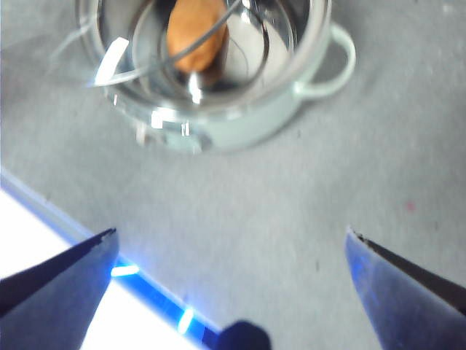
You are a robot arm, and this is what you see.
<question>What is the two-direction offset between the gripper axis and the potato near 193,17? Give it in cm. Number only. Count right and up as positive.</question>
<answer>[-4.6, 9.9]</answer>
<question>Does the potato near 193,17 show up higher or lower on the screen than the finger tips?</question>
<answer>higher</answer>
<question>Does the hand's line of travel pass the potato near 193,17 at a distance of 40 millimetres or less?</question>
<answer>nope</answer>
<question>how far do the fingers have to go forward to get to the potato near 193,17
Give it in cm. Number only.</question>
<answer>25.9</answer>
